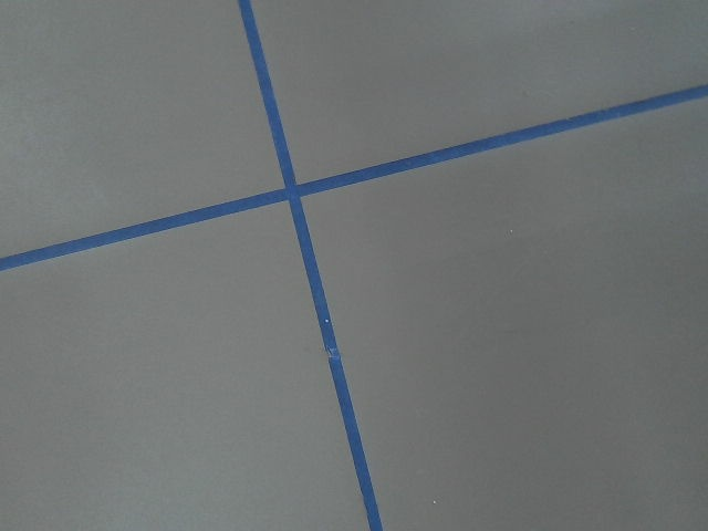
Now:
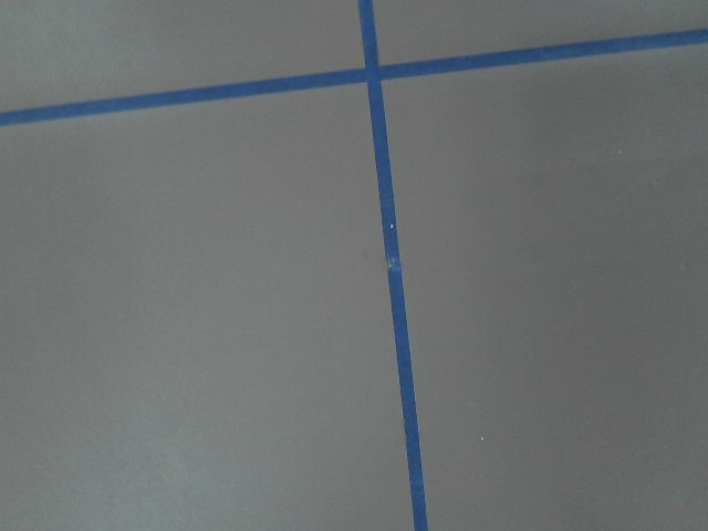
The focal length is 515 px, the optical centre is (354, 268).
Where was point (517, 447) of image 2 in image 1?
[468, 505]
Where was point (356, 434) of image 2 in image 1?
[321, 514]
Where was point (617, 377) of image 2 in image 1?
[546, 427]
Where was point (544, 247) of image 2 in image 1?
[462, 320]
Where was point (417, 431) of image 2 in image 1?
[376, 504]
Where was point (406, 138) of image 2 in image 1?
[328, 243]
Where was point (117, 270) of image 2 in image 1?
[85, 393]
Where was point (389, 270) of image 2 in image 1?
[330, 359]
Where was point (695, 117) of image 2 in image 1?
[571, 193]
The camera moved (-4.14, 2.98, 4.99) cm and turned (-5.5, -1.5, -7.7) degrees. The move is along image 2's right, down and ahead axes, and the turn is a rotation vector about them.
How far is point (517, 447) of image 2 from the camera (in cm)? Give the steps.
In image 1: (468, 505)
Lens distortion: small
Without the rotation = (468, 505) rotated by (5.5, 1.5, 7.7) degrees = (449, 462)
Parallax in x = 449 - 517 = -68 px
Pixels from centre = 449 - 354 = 95 px
Depth = (focal length * move right - pixels from centre * move ahead) / parallax = (515 * (-4.14) - 95 * 4.99) / (-68) = (-2132.1 - 474.05) / (-68) = -2606.15 / (-68) = 38.3 cm
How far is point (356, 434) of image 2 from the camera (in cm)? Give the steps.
In image 1: (321, 514)
Lens distortion: small
Without the rotation = (321, 514) rotated by (5.5, 1.5, 7.7) degrees = (307, 450)
Parallax in x = 307 - 356 = -49 px
Pixels from centre = 307 - 354 = -47 px
Depth = (focal length * move right - pixels from centre * move ahead) / parallax = (515 * (-4.14) - (-47) * 4.99) / (-49) = (-2132.1 - (-234.53)) / (-49) = -1897.57 / (-49) = 38.7 cm
